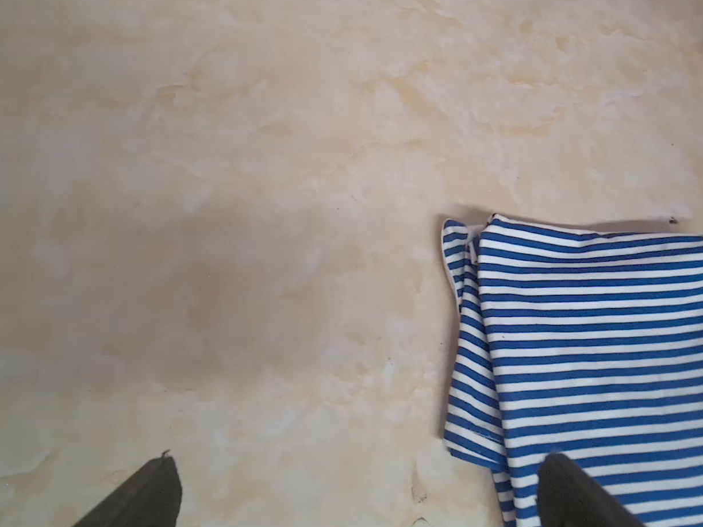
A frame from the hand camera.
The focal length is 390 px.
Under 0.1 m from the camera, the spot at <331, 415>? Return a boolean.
false
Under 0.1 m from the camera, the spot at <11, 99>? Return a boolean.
false
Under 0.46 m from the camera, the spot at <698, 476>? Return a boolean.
true
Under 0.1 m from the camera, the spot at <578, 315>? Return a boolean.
false
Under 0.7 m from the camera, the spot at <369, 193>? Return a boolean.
true
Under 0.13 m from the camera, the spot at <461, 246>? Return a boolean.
false
